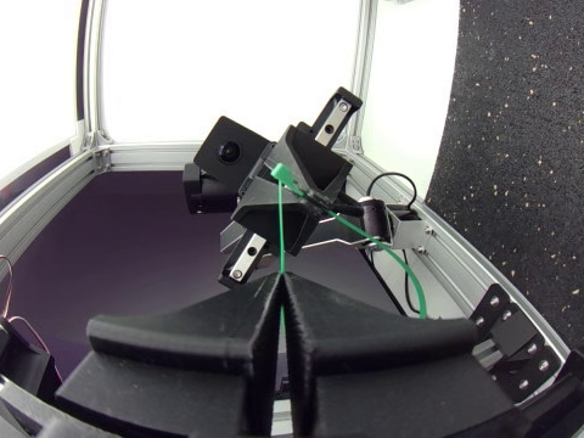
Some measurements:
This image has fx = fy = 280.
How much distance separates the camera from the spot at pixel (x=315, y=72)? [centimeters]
Its depth is about 68.8 centimeters.
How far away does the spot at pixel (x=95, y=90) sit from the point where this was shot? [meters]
0.550 meters.
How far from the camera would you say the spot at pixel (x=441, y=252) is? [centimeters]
Maybe 40.3 centimeters.
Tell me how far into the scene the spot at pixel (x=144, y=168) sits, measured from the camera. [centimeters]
I'd say 68.8 centimeters.
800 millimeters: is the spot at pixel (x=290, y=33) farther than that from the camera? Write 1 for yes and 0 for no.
0
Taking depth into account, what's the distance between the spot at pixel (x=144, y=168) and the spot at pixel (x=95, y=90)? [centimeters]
About 27.3 centimeters, straight-line.
